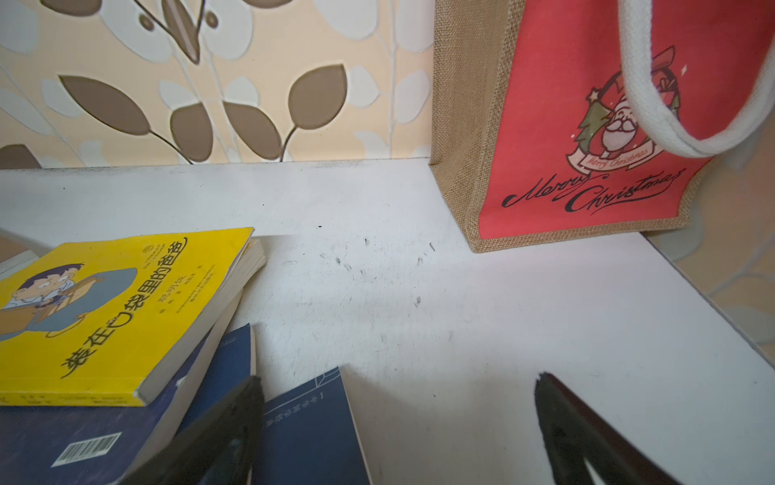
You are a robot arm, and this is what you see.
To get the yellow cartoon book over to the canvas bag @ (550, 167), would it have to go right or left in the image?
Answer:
right
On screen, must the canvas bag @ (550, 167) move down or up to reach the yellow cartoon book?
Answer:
down
